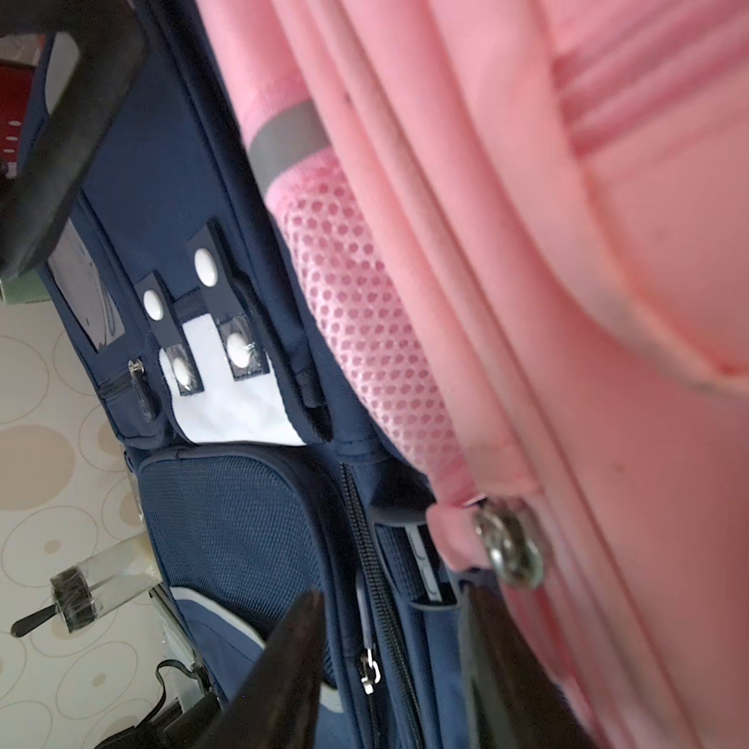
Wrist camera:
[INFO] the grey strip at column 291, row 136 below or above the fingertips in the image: above
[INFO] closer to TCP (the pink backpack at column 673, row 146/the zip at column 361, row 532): the zip
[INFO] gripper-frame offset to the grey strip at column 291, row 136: left 19 millimetres, up 90 millimetres, forward 22 millimetres
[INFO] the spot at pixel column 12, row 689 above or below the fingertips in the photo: below
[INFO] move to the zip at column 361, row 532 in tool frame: left 12 millimetres, down 28 millimetres, forward 50 millimetres
